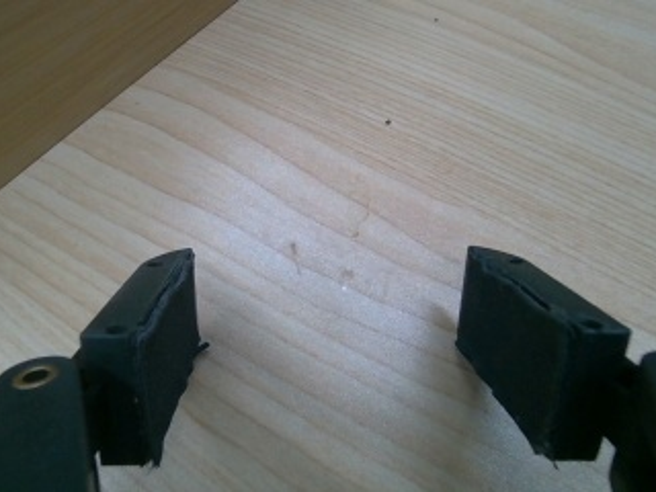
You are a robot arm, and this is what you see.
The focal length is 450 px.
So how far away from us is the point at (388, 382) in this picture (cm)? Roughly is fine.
10 centimetres
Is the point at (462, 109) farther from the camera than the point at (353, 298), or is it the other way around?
The point at (462, 109)
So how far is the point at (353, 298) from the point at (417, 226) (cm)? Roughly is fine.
3 centimetres
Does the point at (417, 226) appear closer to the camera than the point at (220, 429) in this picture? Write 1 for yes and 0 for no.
0
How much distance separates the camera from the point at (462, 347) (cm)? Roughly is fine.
11 centimetres
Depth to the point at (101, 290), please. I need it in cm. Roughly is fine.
11 centimetres
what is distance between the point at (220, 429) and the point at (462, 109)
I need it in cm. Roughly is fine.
12 centimetres
